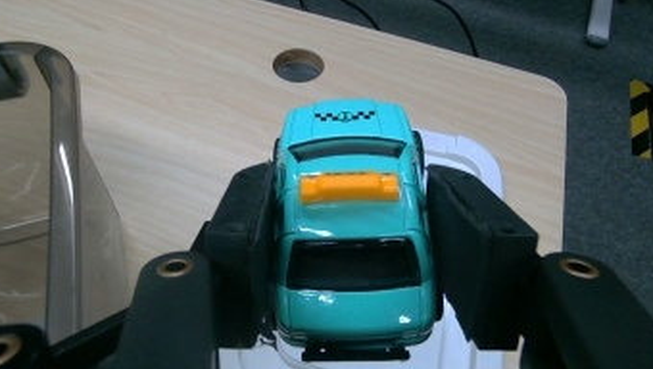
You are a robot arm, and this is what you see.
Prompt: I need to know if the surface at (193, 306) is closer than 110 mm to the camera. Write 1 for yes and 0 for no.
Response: 1

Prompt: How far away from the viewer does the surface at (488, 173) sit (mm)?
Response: 327 mm.

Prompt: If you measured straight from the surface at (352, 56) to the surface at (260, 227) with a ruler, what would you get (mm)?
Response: 361 mm.

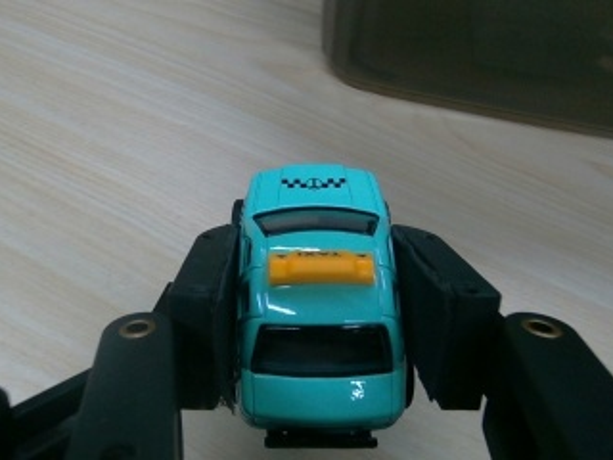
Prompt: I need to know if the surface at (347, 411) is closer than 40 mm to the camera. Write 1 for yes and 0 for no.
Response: 0

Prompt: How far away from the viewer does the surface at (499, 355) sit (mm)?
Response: 69 mm.

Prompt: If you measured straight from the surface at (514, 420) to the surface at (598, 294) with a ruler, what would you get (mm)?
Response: 124 mm.

